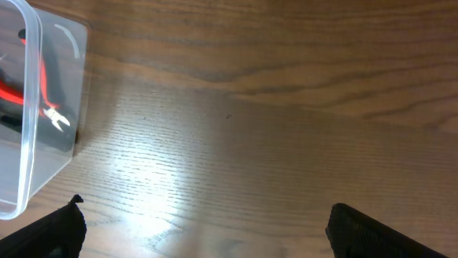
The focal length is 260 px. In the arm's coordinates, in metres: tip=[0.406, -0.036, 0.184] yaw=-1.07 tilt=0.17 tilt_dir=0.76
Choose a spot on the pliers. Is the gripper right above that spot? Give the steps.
Pliers: at (12, 95)
Spot straight below the gripper: (212, 116)
Error right in the image: about -0.223 m
Error up in the image: about 0.020 m
Image right, in the arm's axes = (cos(yaw), sin(yaw)) = (cos(-1.07), sin(-1.07)) = (0.480, -0.877)
Image up, in the arm's axes = (-sin(yaw), cos(yaw)) = (0.877, 0.480)
Move = error right * image right + error up * image up = -0.223 * (0.480, -0.877) + 0.020 * (0.877, 0.480) = (-0.089, 0.205) m
New position = tip + move = (0.406, -0.036) + (-0.089, 0.205) = (0.317, 0.169) m
Length of the move = sqrt((-0.089)^2 + 0.205^2) = 0.223 m
Lined up (within 0.02 m)? 0.223 >= 0.02, so no
